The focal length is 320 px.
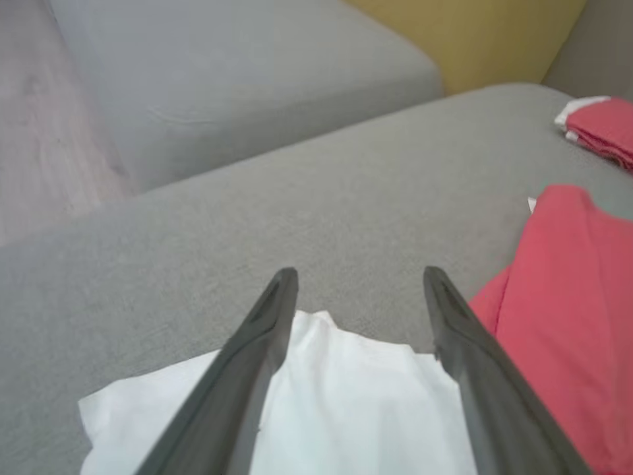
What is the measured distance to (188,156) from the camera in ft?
1.417

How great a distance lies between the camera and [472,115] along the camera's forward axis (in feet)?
1.315

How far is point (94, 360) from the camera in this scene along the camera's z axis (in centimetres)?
18.3

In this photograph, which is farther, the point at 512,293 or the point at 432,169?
the point at 432,169

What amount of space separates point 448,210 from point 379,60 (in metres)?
0.404

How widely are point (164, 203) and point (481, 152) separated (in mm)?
313

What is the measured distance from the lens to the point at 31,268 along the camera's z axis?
0.232m

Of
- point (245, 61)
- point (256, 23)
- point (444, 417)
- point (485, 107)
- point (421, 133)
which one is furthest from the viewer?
point (256, 23)

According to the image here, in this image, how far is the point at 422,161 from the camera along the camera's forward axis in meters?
0.318

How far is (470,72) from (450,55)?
0.177 feet

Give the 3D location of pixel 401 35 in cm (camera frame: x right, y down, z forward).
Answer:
(19.1, -45.7, 71.7)

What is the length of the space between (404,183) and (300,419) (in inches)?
8.37

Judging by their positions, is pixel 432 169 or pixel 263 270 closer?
pixel 263 270

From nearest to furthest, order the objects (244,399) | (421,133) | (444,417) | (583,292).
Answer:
(244,399) < (444,417) < (583,292) < (421,133)

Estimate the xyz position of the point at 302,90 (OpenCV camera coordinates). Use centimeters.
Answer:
(-1.8, -21.2, 47.8)

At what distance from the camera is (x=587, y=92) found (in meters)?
0.686

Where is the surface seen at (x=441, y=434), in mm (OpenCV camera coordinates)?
(59, 94, 142)

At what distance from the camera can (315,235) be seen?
0.245 metres

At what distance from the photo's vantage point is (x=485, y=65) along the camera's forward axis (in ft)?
1.992

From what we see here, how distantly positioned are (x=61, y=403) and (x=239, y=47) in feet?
1.645

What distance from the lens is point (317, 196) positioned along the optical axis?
0.278 meters

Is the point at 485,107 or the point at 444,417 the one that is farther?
the point at 485,107

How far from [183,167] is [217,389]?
420 millimetres
